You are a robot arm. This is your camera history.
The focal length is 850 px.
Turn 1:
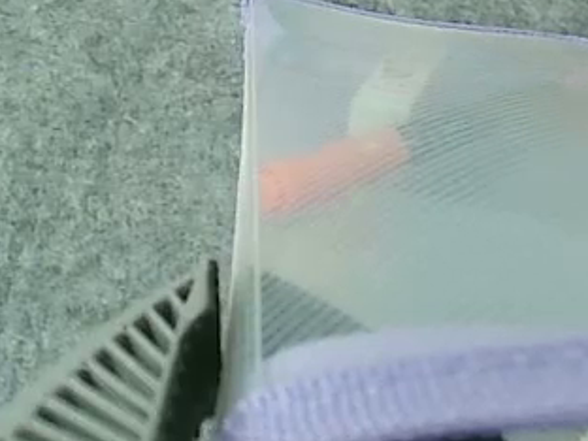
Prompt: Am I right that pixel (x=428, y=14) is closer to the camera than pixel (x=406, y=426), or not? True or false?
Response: false

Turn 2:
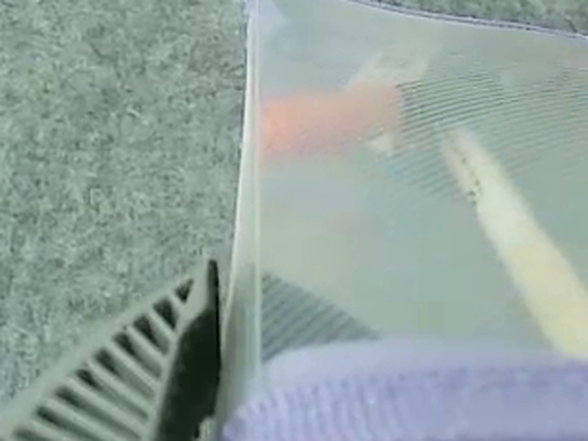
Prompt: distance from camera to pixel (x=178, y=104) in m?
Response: 0.273

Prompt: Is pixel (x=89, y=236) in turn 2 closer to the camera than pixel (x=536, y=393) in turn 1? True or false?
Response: false

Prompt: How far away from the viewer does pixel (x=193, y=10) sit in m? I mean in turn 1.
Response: 0.284

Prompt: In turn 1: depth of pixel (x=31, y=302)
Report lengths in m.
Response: 0.257

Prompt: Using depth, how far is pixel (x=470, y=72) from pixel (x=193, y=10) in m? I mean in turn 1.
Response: 0.095

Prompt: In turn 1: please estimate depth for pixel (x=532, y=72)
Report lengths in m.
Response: 0.270

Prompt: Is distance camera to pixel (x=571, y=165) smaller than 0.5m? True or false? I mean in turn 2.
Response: true

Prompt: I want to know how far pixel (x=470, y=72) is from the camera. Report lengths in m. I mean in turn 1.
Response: 0.268

